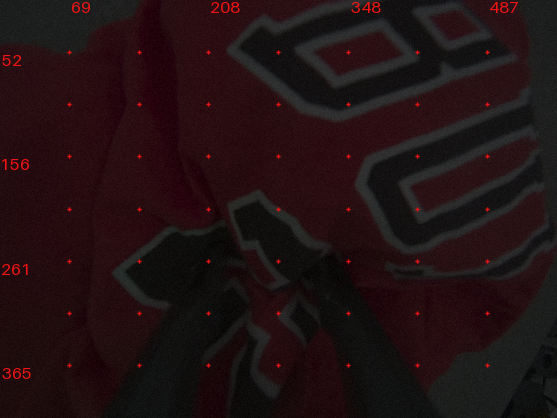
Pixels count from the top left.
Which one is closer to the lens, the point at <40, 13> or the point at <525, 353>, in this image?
The point at <40, 13>.
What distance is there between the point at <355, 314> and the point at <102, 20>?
Around 6.0 inches.
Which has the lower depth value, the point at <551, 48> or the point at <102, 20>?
The point at <102, 20>.
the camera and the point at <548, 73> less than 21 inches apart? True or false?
True.
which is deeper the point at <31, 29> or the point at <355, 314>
The point at <31, 29>.
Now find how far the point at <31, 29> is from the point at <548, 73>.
Around 13.7 inches.
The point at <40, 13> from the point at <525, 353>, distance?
Around 12.7 inches.
